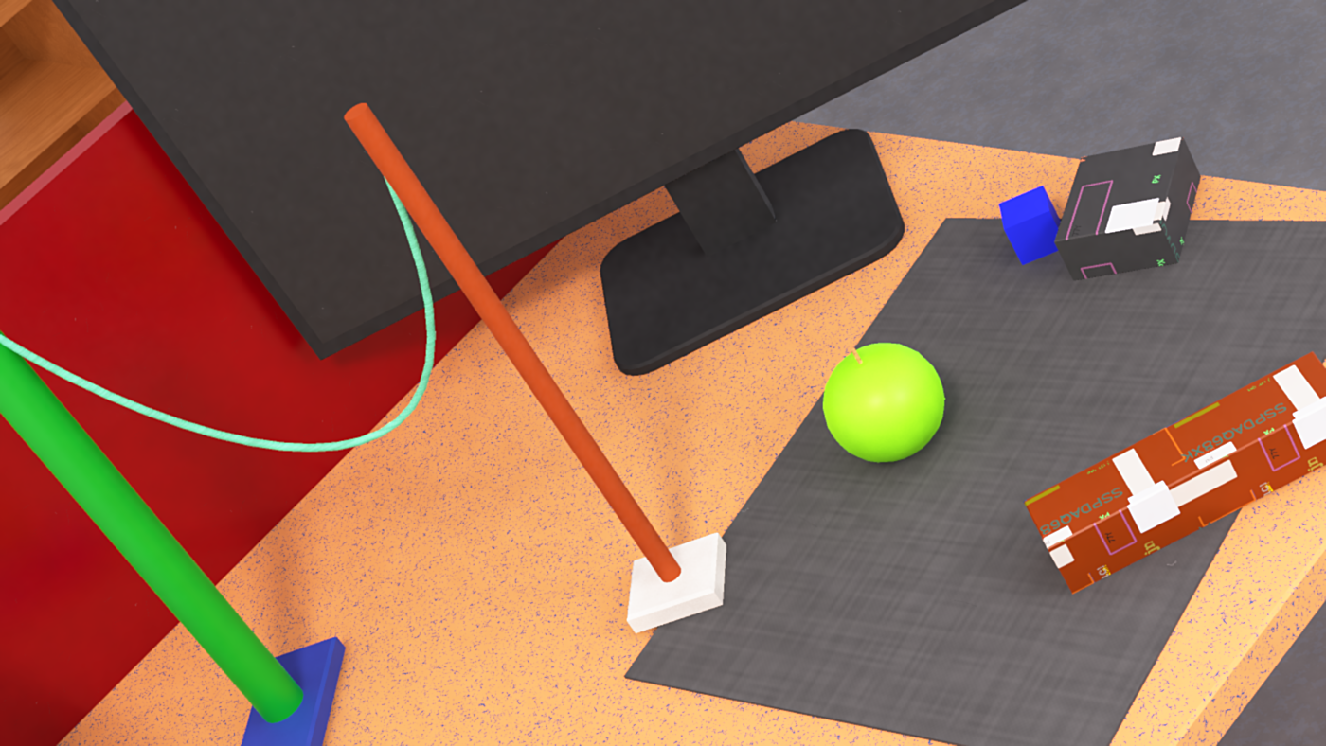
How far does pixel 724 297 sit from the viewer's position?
63.09 inches

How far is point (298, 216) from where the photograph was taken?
159.0cm

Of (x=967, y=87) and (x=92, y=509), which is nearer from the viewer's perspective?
(x=92, y=509)

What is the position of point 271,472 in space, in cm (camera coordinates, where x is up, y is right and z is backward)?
(-7.1, -27.9, -167.1)

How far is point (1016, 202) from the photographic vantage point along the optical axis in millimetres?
1478

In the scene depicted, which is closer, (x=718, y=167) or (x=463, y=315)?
(x=718, y=167)

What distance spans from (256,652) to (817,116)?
1761 millimetres

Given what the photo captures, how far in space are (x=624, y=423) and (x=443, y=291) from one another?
6.76 inches

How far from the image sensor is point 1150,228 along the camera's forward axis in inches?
54.76

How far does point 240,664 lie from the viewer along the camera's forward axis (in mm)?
1439

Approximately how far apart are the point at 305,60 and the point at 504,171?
6.10 inches

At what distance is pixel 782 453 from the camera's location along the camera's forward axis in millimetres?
1451

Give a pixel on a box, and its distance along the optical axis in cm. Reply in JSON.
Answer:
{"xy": [1128, 209], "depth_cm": 140.9}

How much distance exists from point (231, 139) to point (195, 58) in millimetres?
63

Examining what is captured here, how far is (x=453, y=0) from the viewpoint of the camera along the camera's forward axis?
1.52 m

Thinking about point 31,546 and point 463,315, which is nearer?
point 31,546

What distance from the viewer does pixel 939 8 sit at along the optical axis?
1555mm

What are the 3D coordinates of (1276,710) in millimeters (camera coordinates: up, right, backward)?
(-282, 513, -1958)
